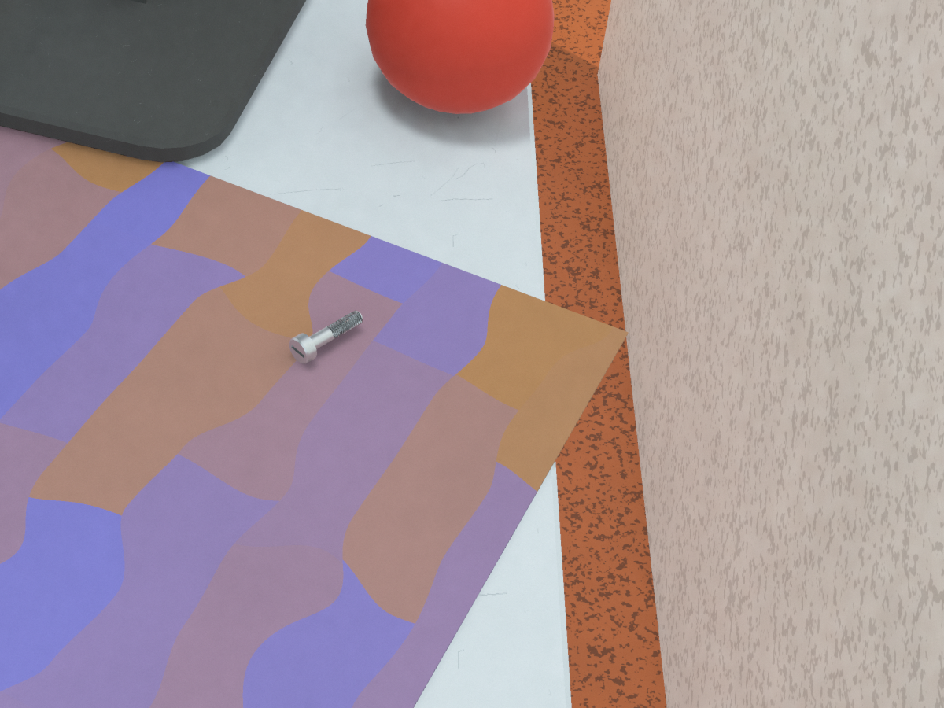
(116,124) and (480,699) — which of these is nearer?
(480,699)

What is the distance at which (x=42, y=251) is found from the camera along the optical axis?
2.065 ft

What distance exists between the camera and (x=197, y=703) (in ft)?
1.657

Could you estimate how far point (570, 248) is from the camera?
187.8 cm

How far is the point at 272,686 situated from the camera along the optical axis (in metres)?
0.512

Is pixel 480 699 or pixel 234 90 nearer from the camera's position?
pixel 480 699

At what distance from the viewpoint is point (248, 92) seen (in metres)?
0.694

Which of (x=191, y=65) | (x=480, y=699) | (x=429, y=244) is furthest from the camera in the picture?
(x=191, y=65)

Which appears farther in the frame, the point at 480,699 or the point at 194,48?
the point at 194,48

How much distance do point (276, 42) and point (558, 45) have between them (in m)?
1.447

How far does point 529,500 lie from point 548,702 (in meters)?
0.075

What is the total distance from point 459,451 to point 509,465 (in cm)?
1.7

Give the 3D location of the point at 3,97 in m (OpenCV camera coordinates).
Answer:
(-0.172, -0.094, 0.672)

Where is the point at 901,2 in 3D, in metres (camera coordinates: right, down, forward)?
(0.230, -0.188, 0.984)

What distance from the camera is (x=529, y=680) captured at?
1.717ft

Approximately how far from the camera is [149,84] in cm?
68.6

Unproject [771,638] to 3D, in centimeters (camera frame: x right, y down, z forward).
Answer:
(19.1, 18.1, 116.9)

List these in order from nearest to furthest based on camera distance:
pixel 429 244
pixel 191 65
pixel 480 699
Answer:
pixel 480 699, pixel 429 244, pixel 191 65

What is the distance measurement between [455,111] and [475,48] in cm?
3.4

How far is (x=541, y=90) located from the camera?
6.788 ft

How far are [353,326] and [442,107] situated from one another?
118mm

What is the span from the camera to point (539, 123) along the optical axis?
202.4 centimetres

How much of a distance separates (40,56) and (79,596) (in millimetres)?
251
